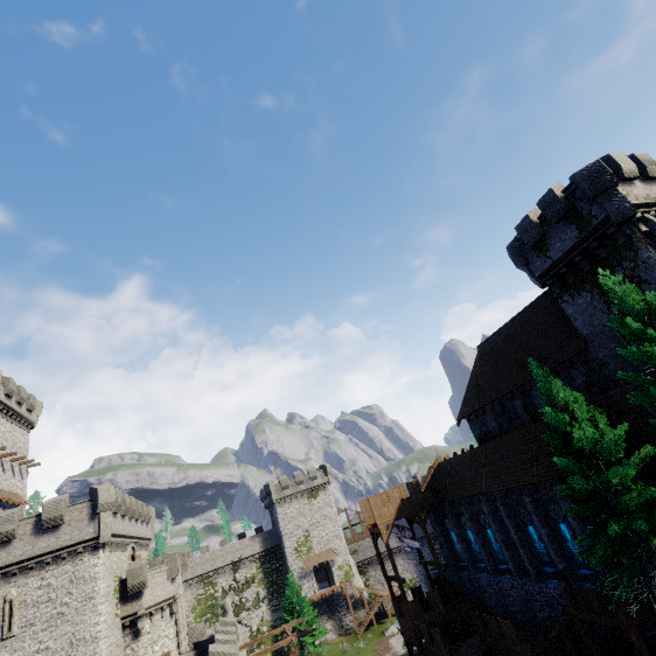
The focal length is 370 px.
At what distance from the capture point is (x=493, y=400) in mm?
30672

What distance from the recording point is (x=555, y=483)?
23.0 metres

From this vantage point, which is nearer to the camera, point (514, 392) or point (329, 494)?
point (514, 392)

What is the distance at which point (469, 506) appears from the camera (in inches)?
1264

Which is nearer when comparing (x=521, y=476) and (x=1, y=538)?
(x=521, y=476)

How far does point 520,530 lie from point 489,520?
102 inches

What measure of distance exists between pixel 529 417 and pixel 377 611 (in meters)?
50.9

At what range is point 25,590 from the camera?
1091 inches

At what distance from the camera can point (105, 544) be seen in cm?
3017

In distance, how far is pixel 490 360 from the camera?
3306 cm

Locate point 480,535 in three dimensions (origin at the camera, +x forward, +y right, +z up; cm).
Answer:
(3134, 1261, -1705)

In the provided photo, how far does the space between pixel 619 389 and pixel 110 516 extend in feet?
120

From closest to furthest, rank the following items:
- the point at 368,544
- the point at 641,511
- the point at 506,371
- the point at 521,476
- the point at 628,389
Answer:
the point at 641,511 < the point at 628,389 < the point at 521,476 < the point at 506,371 < the point at 368,544

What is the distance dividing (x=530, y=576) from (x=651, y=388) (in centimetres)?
2048

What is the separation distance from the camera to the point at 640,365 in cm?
2033

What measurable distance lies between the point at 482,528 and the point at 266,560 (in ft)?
142

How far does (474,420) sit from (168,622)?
1256 inches

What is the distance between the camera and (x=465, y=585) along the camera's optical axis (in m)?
33.8

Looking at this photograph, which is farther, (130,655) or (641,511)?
(130,655)

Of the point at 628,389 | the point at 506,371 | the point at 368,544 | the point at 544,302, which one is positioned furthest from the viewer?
the point at 368,544

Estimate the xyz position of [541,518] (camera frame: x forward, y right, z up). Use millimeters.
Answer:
(24854, 14037, -12508)

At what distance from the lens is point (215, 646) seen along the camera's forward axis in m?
19.2

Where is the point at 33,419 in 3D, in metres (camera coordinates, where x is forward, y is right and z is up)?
(45.72, -35.14, -10.87)
